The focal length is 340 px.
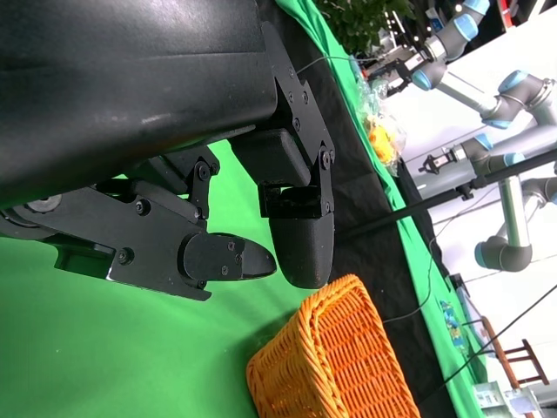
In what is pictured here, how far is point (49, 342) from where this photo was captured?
0.577ft

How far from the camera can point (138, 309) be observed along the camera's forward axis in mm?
228

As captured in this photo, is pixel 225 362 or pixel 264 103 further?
pixel 225 362

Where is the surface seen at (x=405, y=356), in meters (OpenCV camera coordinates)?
(0.291, 0.354, 0.815)

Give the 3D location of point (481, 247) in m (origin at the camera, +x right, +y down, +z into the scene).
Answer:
(0.832, 0.161, 1.427)

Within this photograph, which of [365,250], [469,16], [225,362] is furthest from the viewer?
[469,16]

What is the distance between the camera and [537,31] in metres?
1.591

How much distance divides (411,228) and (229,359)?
76.4cm

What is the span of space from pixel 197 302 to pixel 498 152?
1400 mm

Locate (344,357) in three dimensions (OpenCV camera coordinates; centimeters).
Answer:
(6.8, 16.8, 38.6)

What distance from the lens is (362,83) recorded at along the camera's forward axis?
93.8 centimetres

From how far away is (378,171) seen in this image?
0.870 m

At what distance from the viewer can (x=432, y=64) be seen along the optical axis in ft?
4.388

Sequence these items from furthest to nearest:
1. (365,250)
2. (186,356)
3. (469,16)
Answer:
(469,16) → (365,250) → (186,356)

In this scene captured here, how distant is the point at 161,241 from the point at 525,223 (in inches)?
58.62

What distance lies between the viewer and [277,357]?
265mm

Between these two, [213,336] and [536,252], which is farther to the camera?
[536,252]

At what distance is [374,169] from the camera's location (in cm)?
85.7

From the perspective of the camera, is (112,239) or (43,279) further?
(43,279)

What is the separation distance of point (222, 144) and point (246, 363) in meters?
0.246

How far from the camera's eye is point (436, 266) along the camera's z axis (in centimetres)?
102.4

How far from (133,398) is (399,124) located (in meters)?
0.961

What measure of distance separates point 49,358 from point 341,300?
28.4cm
